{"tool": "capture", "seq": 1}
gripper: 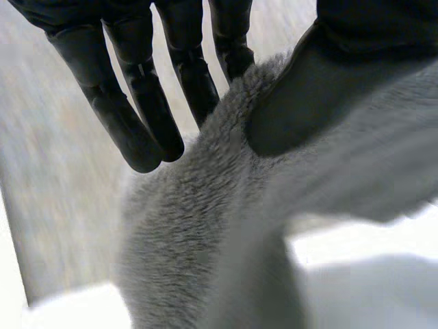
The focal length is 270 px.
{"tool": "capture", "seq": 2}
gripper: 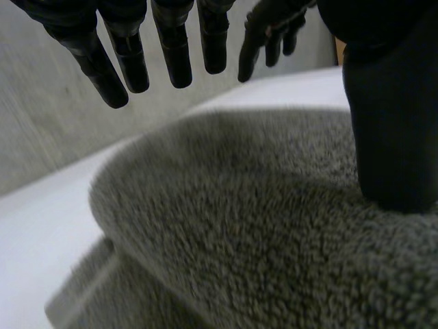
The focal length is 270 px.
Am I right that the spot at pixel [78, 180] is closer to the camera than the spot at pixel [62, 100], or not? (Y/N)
Y

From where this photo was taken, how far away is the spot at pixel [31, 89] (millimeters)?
541 mm

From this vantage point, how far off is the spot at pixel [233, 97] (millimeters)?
761 mm

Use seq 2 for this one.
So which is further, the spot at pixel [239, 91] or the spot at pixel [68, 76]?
the spot at pixel [239, 91]

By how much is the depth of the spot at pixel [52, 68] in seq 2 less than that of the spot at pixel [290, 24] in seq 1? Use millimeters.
145 mm

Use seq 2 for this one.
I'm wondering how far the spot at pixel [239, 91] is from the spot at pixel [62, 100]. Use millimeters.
484 mm

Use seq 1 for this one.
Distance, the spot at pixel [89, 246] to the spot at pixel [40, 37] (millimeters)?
508 mm

